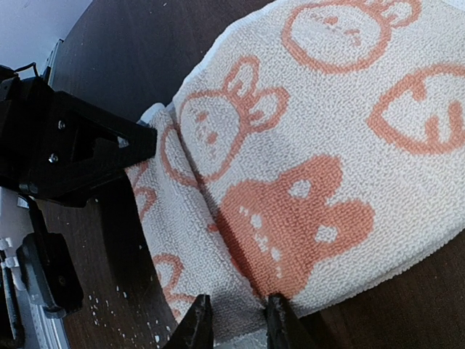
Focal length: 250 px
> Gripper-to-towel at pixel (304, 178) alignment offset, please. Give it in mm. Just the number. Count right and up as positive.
23, 50
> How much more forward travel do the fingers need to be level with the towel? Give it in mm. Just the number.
16
